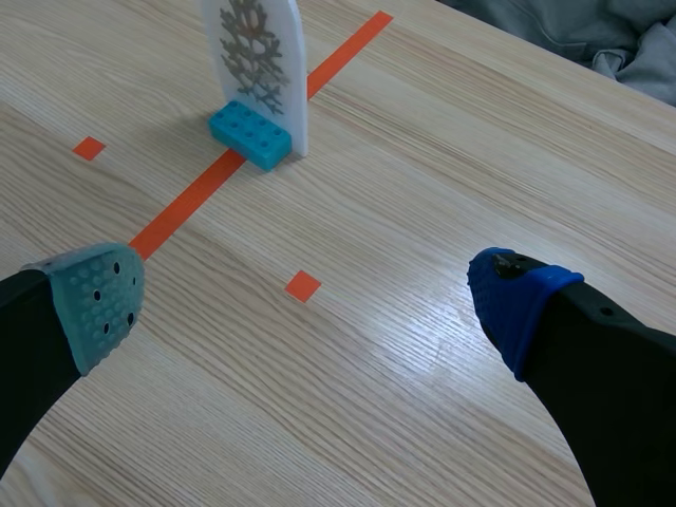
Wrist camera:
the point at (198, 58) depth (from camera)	406 millimeters.
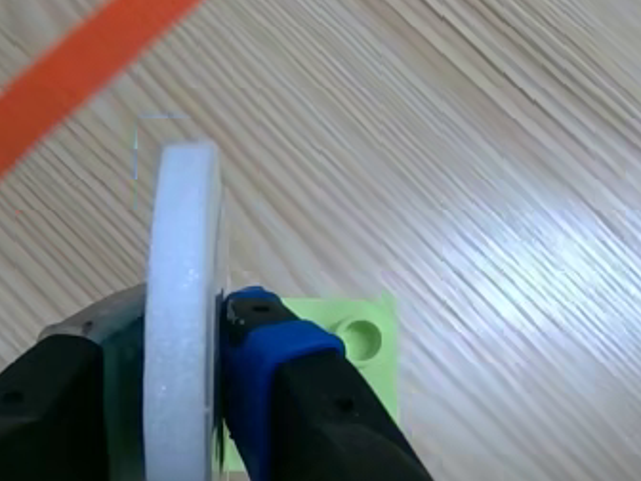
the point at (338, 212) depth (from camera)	229 millimeters.
